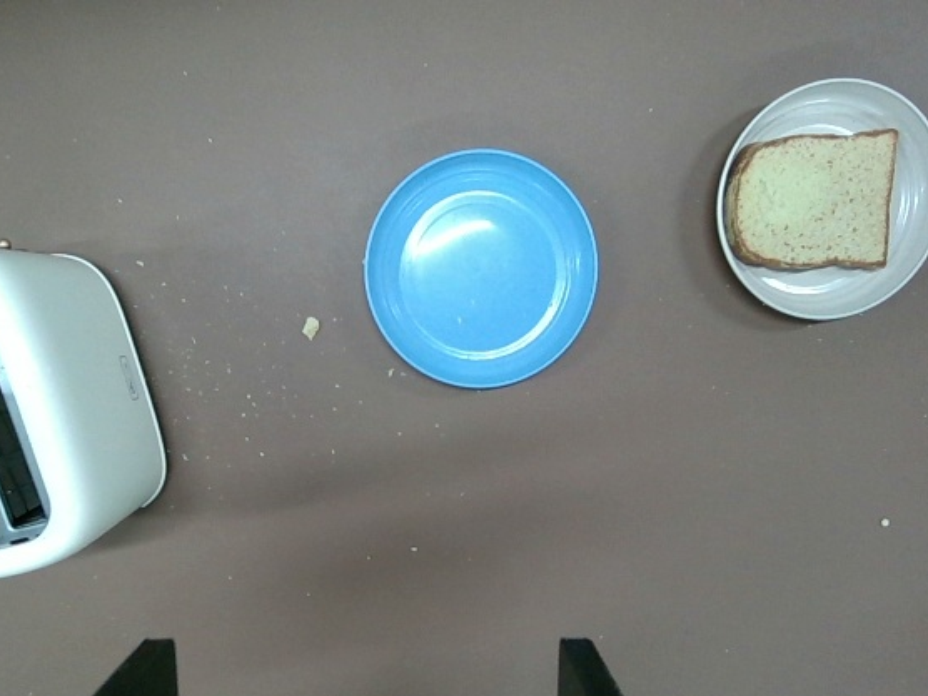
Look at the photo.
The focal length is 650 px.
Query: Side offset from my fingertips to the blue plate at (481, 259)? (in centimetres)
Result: Right 7.1 cm
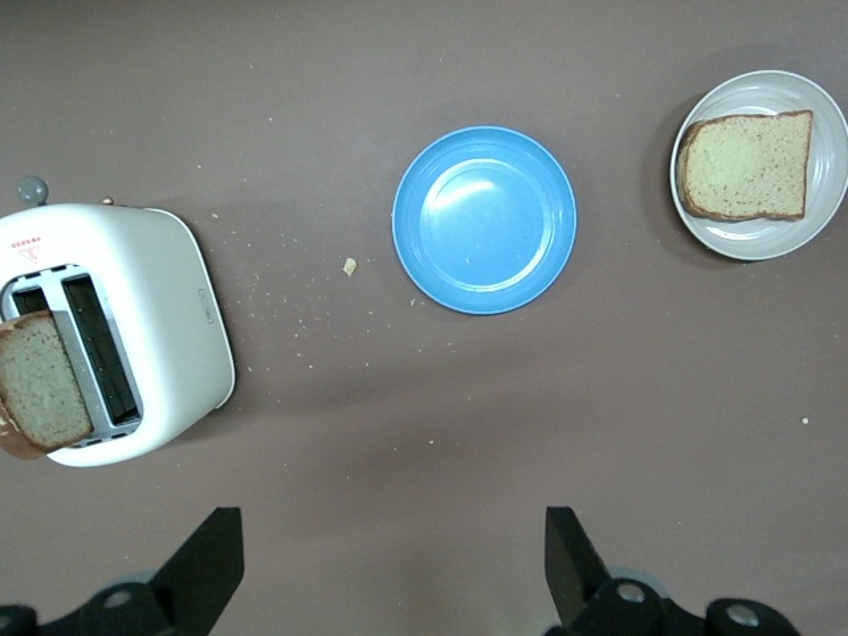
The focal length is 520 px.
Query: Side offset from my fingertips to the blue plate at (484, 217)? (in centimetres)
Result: Right 7.1 cm
